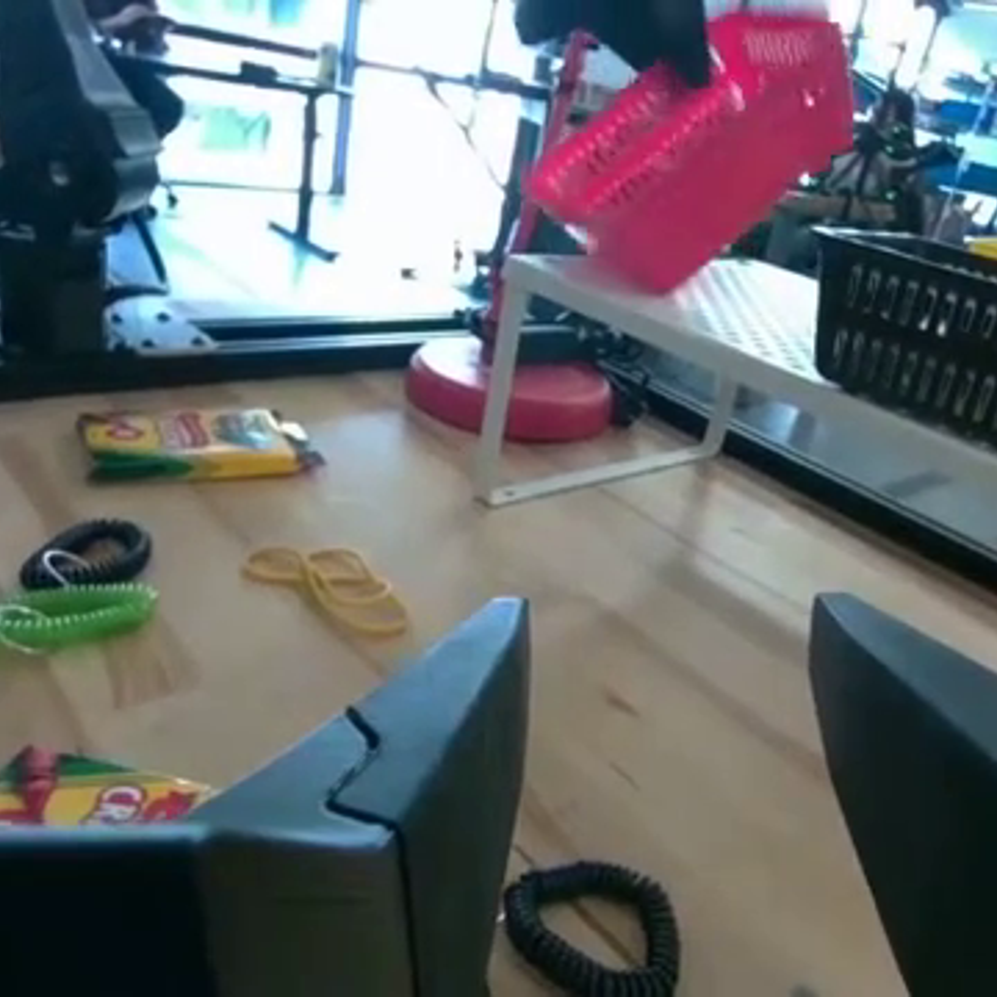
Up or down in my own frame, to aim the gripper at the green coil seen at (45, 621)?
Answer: down
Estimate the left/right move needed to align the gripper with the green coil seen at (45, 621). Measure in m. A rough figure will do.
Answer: left: 0.22 m
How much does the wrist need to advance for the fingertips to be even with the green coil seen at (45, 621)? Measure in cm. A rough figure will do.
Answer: 20 cm
